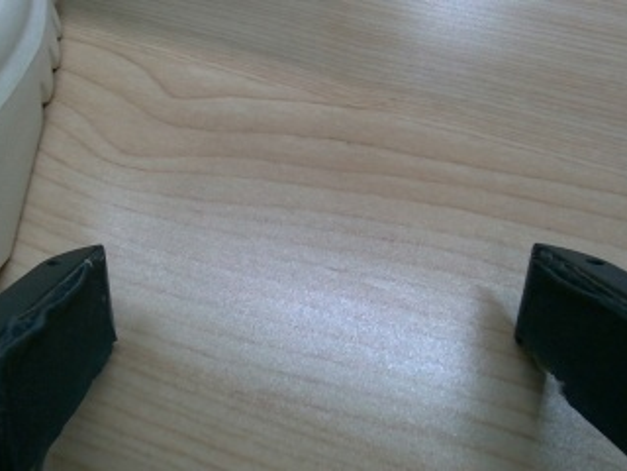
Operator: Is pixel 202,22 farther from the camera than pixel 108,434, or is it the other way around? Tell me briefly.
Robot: For pixel 202,22 versus pixel 108,434, the deeper object is pixel 202,22.
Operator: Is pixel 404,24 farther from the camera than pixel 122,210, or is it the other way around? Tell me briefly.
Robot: For pixel 404,24 versus pixel 122,210, the deeper object is pixel 404,24.
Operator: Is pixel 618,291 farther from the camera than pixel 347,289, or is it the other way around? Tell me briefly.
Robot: For pixel 618,291 versus pixel 347,289, the deeper object is pixel 347,289.
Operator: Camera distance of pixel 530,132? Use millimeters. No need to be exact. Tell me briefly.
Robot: The distance between the lens and pixel 530,132 is 133 mm.
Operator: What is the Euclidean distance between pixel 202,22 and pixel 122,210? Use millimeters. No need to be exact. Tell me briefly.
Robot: The distance from pixel 202,22 to pixel 122,210 is 80 mm.
